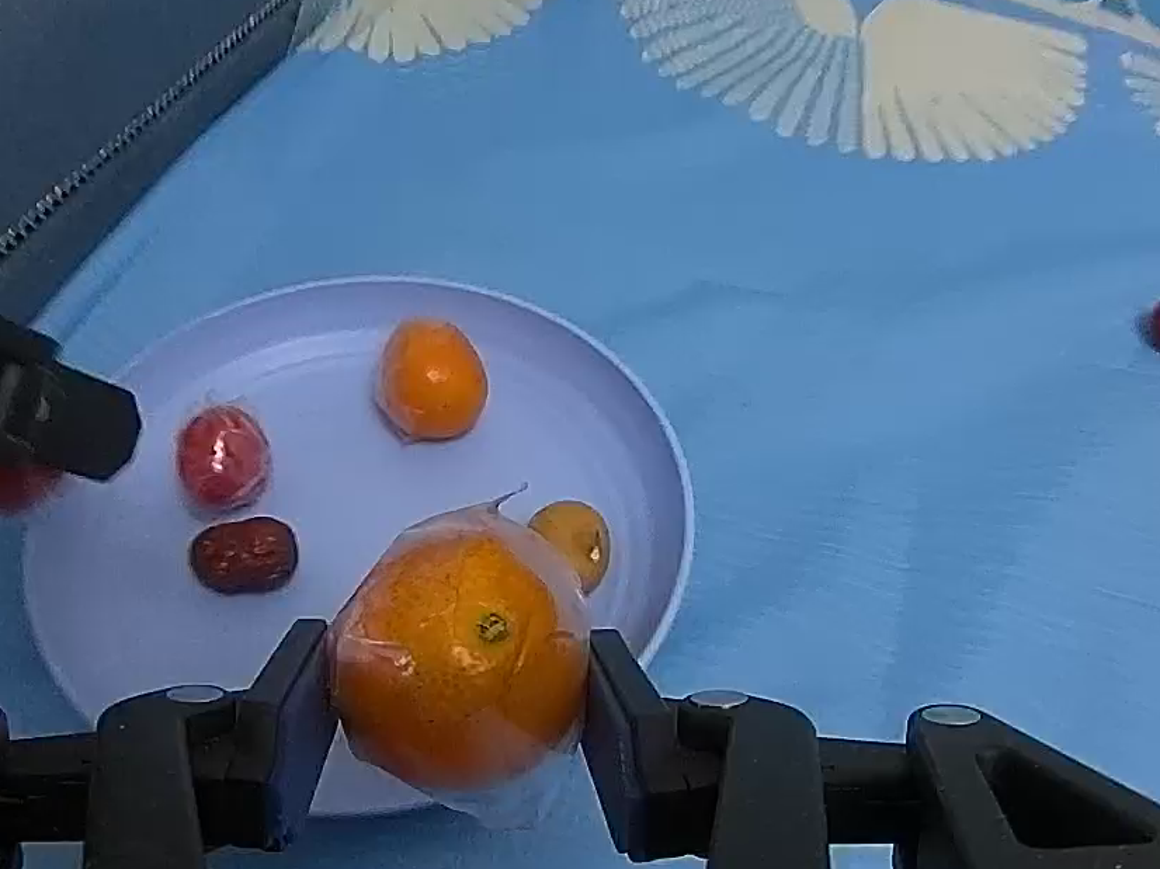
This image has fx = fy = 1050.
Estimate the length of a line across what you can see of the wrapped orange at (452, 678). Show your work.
Physical span: about 3.6 cm
Edges: (389, 774), (547, 538)
Apparent span = sqrt((547 - 389)^2 + (774 - 538)^2) = 284 px
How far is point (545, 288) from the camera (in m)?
0.41
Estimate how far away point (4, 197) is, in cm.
37.8
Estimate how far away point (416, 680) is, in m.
0.12
